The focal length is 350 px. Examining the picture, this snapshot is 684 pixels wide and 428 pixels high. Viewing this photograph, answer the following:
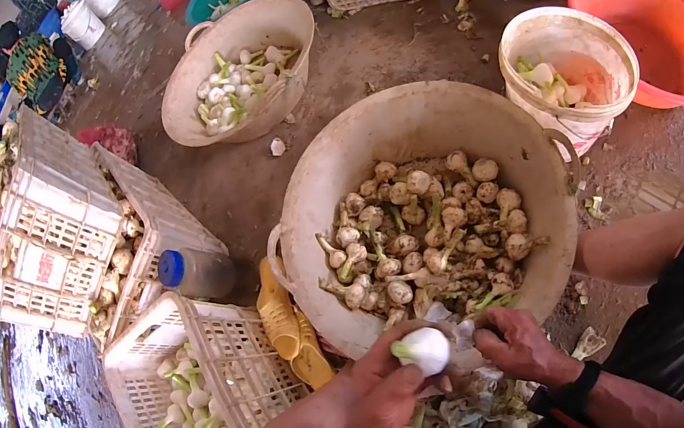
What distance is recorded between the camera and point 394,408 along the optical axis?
0.290 m

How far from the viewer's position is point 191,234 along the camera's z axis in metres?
0.800

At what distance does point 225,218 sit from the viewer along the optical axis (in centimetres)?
94.5

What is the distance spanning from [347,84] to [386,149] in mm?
271

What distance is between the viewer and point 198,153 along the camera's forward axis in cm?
108.4

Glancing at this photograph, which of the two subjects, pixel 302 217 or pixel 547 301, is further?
pixel 302 217

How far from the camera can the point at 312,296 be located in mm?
612

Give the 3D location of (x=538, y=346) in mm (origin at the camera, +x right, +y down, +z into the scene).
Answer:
(206, 150, 314)

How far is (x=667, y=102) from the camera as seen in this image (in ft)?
1.692

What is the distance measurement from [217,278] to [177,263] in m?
0.104

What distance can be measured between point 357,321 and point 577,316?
447 millimetres

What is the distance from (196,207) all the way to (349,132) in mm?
592

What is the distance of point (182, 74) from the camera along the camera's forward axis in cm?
102.7

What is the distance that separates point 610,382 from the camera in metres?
0.256

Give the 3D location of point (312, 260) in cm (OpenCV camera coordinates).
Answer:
(-5.9, 8.9, 67.0)

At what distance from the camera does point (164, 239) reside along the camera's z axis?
681mm

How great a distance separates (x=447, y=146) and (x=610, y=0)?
72.8 cm

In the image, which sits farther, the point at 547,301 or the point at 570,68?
the point at 570,68

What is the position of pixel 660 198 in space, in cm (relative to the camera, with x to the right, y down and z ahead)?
(71.1, -2.6, 53.6)

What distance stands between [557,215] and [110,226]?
87.1 cm
